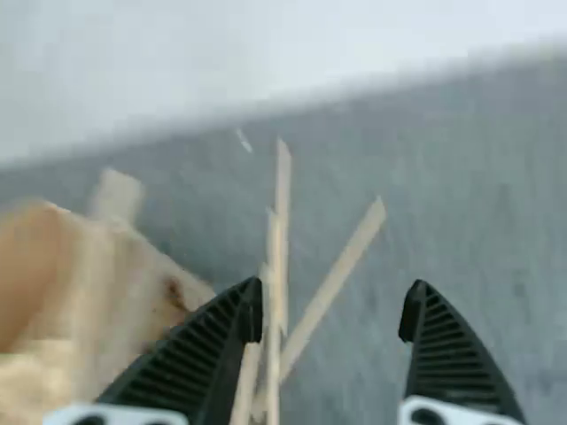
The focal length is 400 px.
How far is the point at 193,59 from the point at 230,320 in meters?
0.35

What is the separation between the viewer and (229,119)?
0.46 meters

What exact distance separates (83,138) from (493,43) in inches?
18.57

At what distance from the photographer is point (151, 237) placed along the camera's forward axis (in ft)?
1.31

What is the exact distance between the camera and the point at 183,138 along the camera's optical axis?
46.8cm

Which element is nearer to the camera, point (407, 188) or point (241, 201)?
point (407, 188)

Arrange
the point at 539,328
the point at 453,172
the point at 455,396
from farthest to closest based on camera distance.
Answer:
the point at 453,172
the point at 539,328
the point at 455,396

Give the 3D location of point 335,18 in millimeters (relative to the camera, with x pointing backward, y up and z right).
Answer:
(-355, 172, 37)

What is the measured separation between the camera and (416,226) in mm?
322

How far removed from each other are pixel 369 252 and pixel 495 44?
0.23 m

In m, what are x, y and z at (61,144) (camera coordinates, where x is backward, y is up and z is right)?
(-0.515, 0.088, -0.297)

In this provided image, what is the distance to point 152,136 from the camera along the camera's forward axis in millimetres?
486

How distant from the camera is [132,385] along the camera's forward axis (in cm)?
8.2

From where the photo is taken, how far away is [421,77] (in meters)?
0.41

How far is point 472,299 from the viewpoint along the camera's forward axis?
279mm

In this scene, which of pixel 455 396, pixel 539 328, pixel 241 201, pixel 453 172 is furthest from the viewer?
pixel 241 201

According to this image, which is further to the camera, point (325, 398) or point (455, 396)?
point (325, 398)

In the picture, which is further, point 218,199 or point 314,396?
point 218,199

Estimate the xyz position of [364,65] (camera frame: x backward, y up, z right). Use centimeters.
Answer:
(-39.6, 14.6, 7.1)

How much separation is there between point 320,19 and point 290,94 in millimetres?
91

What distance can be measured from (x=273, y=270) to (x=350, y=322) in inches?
3.14

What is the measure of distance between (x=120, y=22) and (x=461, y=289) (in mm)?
369

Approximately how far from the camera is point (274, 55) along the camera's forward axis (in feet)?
1.28
